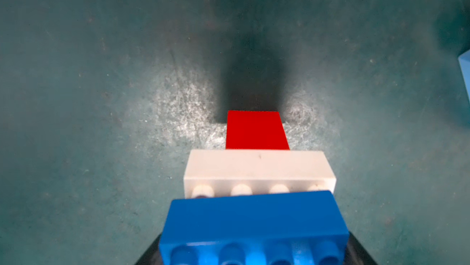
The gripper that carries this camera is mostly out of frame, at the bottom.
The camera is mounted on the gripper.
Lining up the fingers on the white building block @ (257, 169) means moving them zero centimetres to the right and two centimetres up.
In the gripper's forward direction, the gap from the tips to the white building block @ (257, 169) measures two centimetres.
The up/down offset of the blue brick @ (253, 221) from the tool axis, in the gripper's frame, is two centimetres up.
